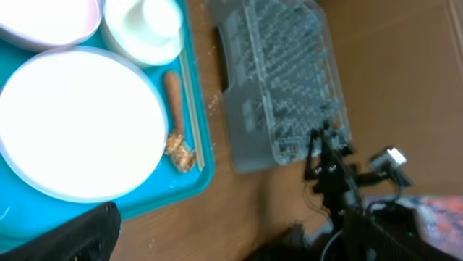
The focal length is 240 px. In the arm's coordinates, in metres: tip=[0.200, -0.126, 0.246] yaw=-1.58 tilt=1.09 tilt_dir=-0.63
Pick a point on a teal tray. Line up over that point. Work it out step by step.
Teal tray: at (34, 212)
Where the gripper would land: (57, 214)
Error right in the image ≈ -0.021 m
Error up in the image ≈ 0.002 m
Image right, in the arm's axes = (cos(yaw), sin(yaw)) = (cos(-1.58), sin(-1.58)) = (-0.009, -1.000)
Image up, in the arm's axes = (-sin(yaw), cos(yaw)) = (1.000, -0.009)
Move = error right × image right + error up × image up = -0.021 × (-0.009, -1.000) + 0.002 × (1.000, -0.009) = (0.002, 0.021) m
Goal = tip + move = (0.200, -0.126) + (0.002, 0.021) = (0.202, -0.105) m
Distance to move = √(0.002² + 0.021²) = 0.021 m
Already lined up (within 0.02 m)? 0.021 ≥ 0.02, so no
